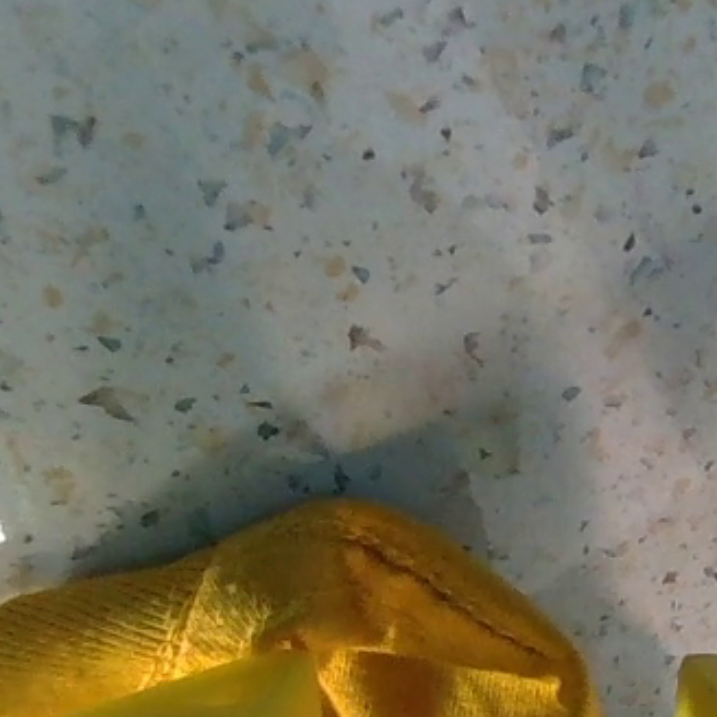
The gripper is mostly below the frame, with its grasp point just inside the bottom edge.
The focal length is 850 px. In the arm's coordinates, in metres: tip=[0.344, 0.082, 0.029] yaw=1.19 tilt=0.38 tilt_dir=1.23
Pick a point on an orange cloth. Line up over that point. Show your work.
Orange cloth: at (420, 670)
Spot straight below the gripper: (492, 688)
Offset right in the picture ≈ -0.007 m
Offset up in the picture ≈ 0.001 m
Picture right, in the arm's axes = (cos(yaw), sin(yaw)) = (cos(1.19), sin(1.19)) = (0.372, 0.928)
Picture up, in the arm's axes = (-sin(yaw), cos(yaw)) = (-0.928, 0.372)
Move = offset right · picture right + offset up · picture up = -0.007 · (0.372, 0.928) + 0.001 · (-0.928, 0.372) = (-0.004, -0.006) m
New position = tip + move = (0.344, 0.082) + (-0.004, -0.006) = (0.340, 0.076) m
Distance to move = √((-0.004)² + (-0.006)²) = 0.007 m
Already lined up (within 0.02 m)? 0.007 < 0.02, so yes
